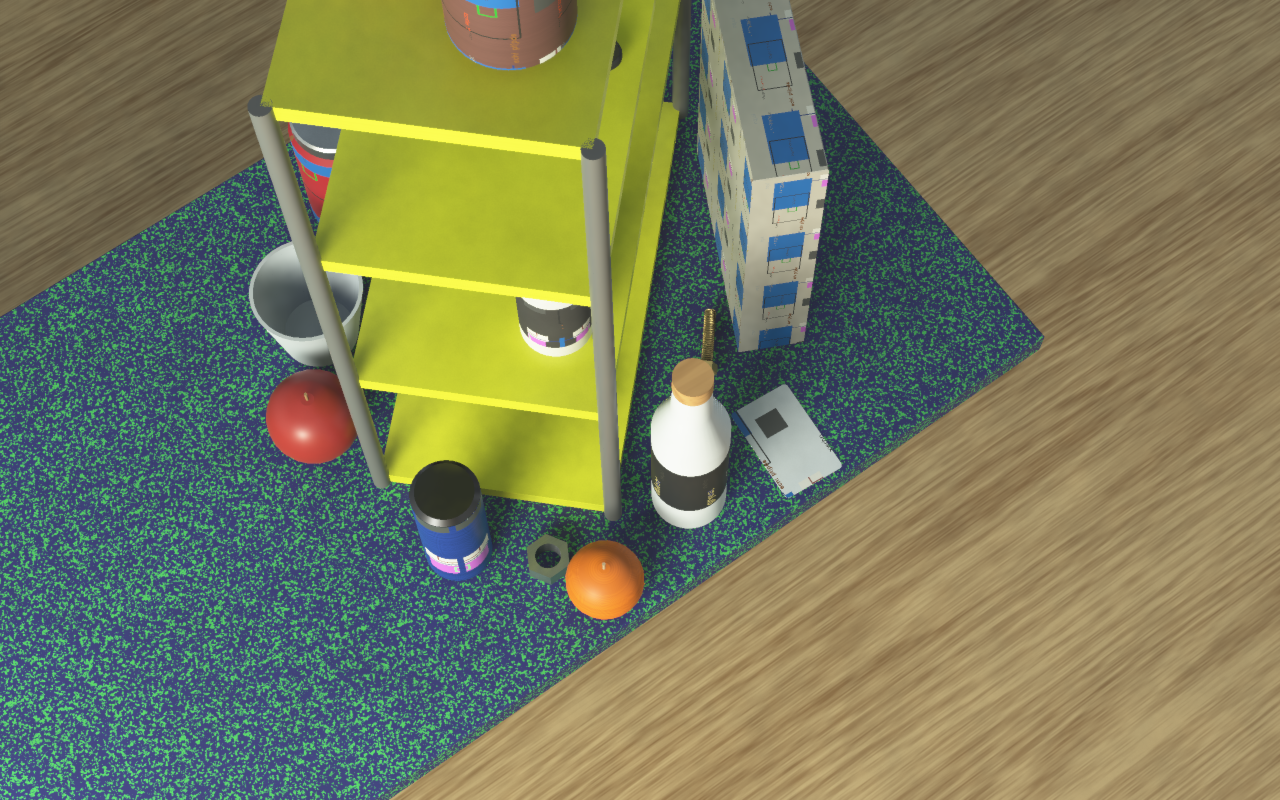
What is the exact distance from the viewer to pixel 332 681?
5.503ft

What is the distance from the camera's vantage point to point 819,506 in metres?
2.483

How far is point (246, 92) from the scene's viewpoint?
106.54 inches

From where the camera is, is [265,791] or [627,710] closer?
[265,791]

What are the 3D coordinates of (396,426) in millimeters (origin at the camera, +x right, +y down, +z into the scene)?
(-197, 21, 1746)

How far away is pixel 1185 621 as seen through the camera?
2425mm

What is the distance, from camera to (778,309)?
1.721 metres

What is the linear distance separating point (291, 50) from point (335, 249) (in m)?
0.192

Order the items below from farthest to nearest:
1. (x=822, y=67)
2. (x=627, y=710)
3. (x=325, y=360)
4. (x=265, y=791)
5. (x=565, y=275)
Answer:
(x=822, y=67), (x=627, y=710), (x=325, y=360), (x=265, y=791), (x=565, y=275)

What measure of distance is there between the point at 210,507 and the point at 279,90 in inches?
23.69

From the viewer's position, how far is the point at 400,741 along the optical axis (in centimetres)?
165.8

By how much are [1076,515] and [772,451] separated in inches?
32.72

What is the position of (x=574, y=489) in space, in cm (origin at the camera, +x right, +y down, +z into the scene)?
(-5.2, 7.1, 172.4)

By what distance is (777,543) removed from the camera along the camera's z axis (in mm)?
2465

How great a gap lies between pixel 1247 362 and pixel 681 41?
3.524 ft

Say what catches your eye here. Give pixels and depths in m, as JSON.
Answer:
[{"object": "cup", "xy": [295, 308], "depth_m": 1.800}, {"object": "card", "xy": [786, 440], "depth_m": 1.753}]

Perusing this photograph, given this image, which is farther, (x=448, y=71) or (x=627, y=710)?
(x=627, y=710)

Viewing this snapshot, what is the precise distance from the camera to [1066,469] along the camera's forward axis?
2.498m
